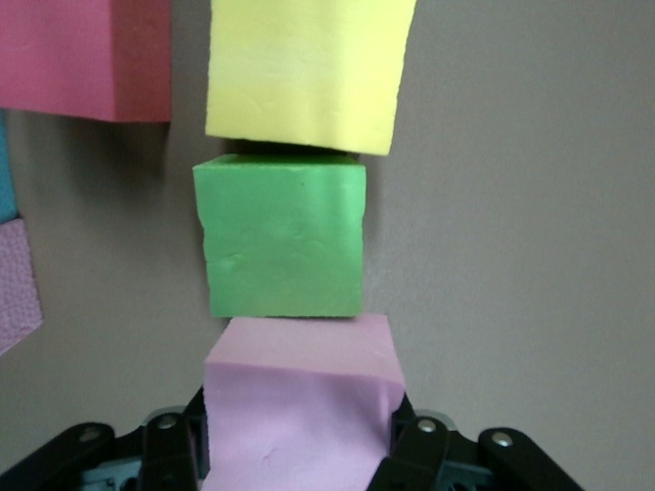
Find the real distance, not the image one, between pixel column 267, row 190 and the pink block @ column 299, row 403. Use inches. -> approx 2.9 inches
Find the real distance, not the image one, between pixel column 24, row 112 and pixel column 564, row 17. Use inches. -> approx 9.9 inches
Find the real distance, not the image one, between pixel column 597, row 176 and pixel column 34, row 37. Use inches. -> approx 9.7 inches
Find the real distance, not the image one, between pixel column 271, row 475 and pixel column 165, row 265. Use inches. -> approx 4.7 inches
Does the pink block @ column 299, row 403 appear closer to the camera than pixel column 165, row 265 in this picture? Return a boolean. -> True
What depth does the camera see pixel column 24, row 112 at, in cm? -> Estimated at 17.9 centimetres.
